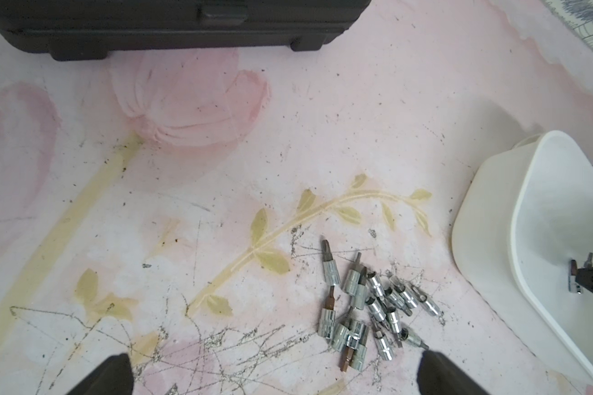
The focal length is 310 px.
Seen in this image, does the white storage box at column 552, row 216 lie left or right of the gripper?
right
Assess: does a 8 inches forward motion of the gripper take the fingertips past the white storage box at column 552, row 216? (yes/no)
No
